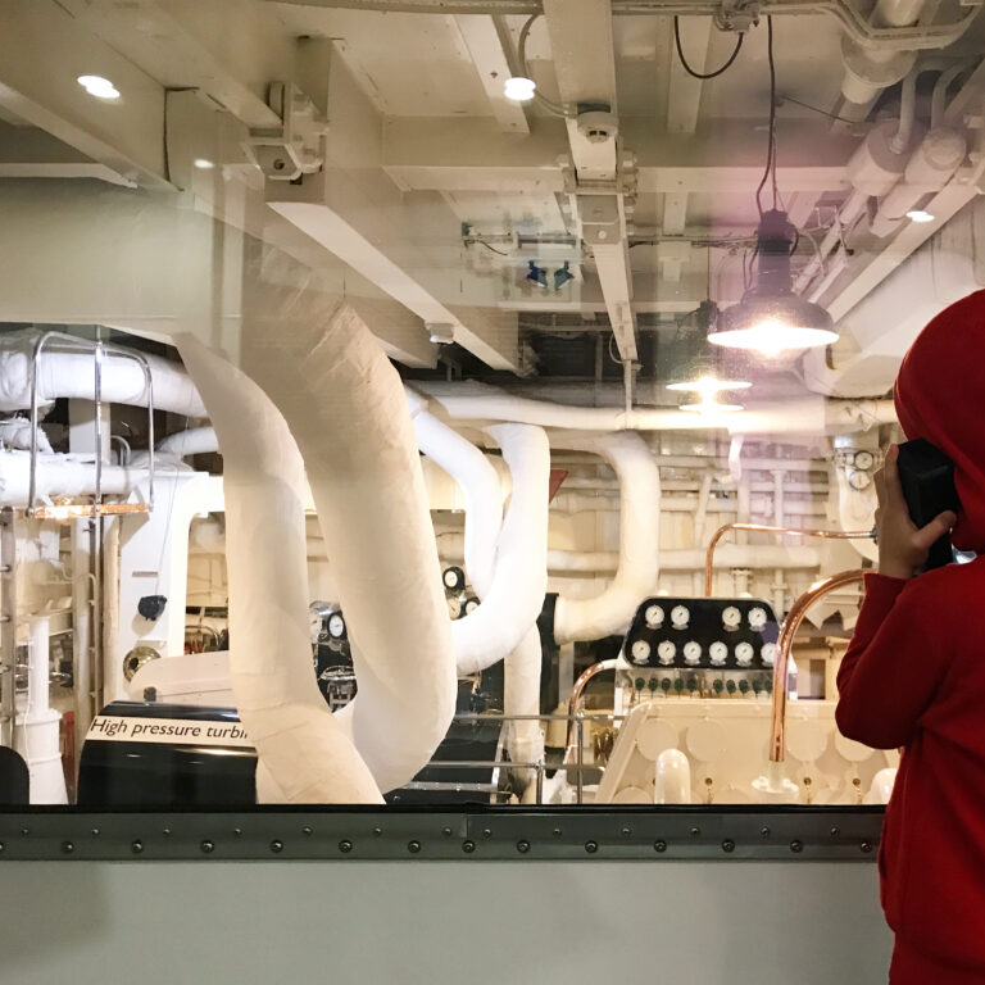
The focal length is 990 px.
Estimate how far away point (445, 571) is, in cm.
422.4
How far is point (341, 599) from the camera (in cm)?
419.7
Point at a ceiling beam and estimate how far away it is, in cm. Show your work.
Position in the image: (384, 214)
Endpoints: (300, 41), (518, 372)
Size in the image = sqrt((518 - 300)^2 + (372 - 41)^2) = 396 px
Physical size ≈ 172.5 cm
Depth = focal length * physical size / size in the image = 990 * 172.5 / 396 = 431.2 cm
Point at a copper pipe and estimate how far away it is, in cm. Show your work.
Position in the image: (785, 654)
Endpoints: (767, 757), (835, 575)
Size in the image = sqrt((835 - 767)^2 + (757 - 575)^2) = 194 px
Physical size ≈ 82.6 cm
Depth = focal length * physical size / size in the image = 990 * 82.6 / 194 = 421.5 cm
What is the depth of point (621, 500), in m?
4.327
